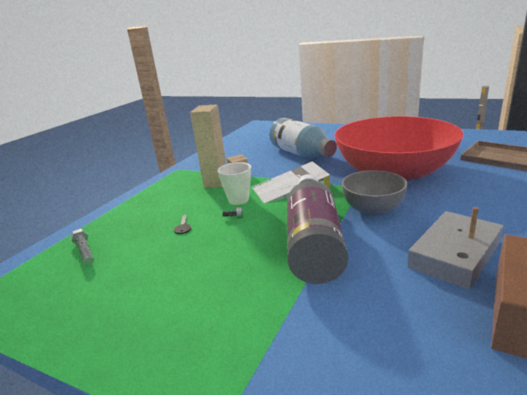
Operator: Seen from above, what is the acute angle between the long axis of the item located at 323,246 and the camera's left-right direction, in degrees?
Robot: around 87 deg
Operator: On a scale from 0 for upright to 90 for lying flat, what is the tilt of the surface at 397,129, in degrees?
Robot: around 24 deg
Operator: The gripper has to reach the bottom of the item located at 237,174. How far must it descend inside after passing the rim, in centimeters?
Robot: around 5 centimetres
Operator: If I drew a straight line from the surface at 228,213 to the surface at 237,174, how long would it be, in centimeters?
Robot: around 6 centimetres
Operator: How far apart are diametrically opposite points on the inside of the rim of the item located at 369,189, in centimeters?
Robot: around 8 centimetres
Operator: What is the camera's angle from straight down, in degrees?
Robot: around 64 deg
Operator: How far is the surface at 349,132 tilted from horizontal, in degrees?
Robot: around 72 deg
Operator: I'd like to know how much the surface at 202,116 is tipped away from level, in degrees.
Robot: around 90 deg
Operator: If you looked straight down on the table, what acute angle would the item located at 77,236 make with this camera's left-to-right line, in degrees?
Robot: around 58 deg
